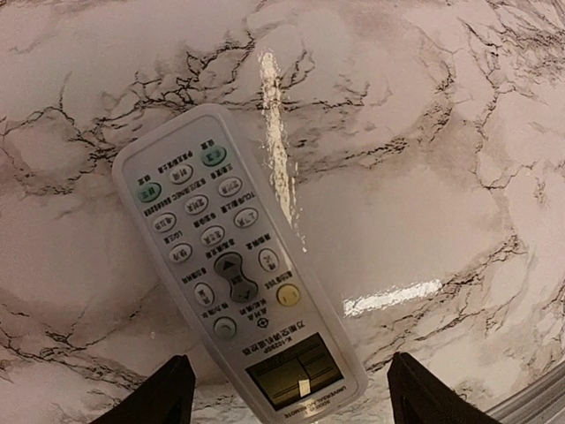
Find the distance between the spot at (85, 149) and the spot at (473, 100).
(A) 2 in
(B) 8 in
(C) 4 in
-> (B)
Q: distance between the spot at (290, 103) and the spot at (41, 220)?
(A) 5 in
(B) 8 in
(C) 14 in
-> (A)
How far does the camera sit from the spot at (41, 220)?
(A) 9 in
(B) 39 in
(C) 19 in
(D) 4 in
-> (D)
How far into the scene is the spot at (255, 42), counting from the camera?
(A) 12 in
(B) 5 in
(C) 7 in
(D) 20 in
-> (B)
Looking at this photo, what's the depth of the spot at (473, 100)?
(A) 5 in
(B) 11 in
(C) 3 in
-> (A)
